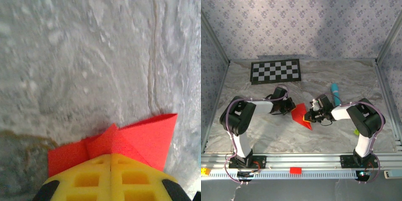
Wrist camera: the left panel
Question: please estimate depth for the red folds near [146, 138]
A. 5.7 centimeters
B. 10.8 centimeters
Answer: B

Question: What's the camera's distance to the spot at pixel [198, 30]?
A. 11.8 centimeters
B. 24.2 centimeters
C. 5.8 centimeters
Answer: A

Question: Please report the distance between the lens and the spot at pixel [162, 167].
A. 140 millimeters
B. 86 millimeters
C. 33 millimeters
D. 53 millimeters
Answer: A

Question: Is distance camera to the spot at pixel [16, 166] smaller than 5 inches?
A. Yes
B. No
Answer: A

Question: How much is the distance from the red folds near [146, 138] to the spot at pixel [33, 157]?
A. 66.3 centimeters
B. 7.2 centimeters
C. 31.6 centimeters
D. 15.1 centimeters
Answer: B

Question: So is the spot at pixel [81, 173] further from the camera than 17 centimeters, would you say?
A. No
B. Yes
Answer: A

